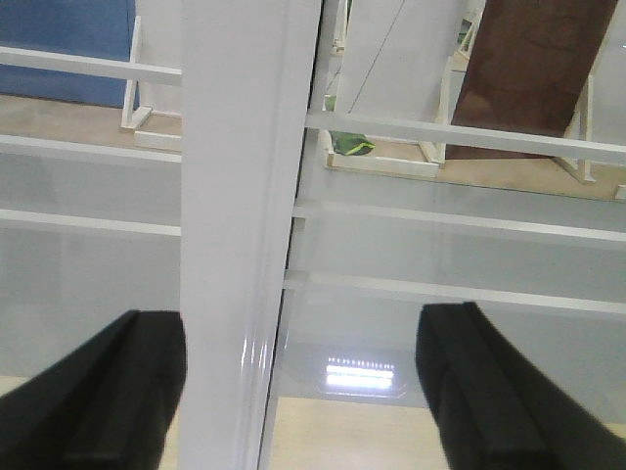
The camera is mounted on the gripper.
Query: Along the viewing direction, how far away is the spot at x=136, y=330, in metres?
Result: 0.104 m
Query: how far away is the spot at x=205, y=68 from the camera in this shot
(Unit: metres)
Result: 0.304 m
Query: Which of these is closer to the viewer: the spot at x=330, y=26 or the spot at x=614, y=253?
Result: the spot at x=330, y=26
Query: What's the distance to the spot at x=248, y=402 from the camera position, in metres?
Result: 0.443 m
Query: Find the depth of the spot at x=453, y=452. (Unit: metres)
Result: 0.090 m
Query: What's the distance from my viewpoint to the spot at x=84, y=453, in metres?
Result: 0.072 m
